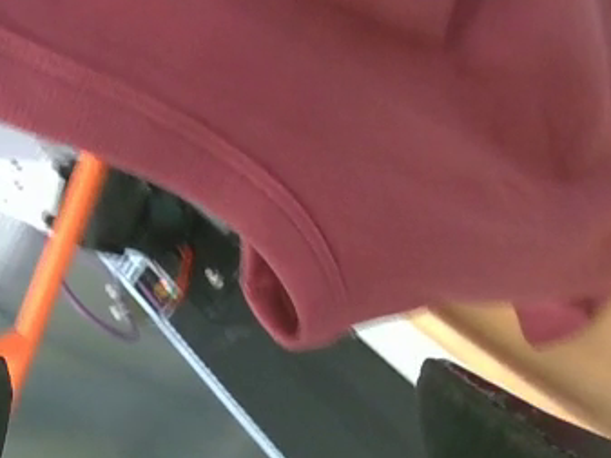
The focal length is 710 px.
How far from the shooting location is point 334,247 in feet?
0.777

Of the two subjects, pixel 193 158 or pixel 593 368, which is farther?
pixel 593 368

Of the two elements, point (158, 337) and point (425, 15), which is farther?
point (158, 337)

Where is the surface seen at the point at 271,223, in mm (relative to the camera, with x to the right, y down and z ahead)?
(-11, -1, 214)

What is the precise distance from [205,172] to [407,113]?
0.108 m

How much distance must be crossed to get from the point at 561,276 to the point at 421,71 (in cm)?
15.0

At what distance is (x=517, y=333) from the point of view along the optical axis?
20.02 inches

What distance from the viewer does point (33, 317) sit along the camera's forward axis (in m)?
0.185

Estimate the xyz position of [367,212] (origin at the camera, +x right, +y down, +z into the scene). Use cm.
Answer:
(2.0, -0.5, 24.5)

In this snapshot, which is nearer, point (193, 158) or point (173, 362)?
point (193, 158)

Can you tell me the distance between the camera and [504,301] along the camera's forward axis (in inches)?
13.88

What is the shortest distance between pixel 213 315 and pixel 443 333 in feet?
0.823

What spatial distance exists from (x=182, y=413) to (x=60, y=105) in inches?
21.87

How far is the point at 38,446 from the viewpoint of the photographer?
0.788 m

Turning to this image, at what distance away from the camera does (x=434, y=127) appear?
0.962 feet

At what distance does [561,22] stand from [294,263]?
0.538 ft

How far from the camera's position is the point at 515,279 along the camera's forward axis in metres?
0.341

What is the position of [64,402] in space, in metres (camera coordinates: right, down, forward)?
(-0.278, 0.201, 0.780)

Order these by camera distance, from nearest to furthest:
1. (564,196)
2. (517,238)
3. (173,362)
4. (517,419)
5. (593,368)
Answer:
1. (517,419)
2. (517,238)
3. (564,196)
4. (593,368)
5. (173,362)

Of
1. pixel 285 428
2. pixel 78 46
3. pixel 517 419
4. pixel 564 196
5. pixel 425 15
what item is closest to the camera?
pixel 517 419

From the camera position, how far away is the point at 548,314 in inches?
18.75

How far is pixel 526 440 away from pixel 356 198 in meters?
0.145

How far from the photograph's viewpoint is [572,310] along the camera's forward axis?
1.532 ft
